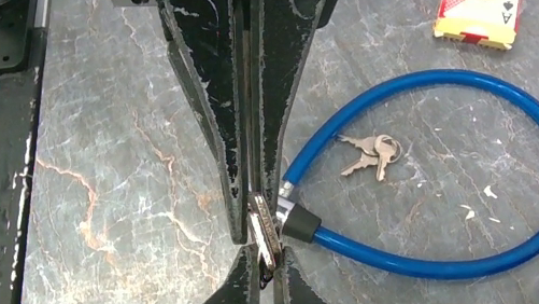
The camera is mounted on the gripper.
left or right the silver key near 366,161 ... Right.
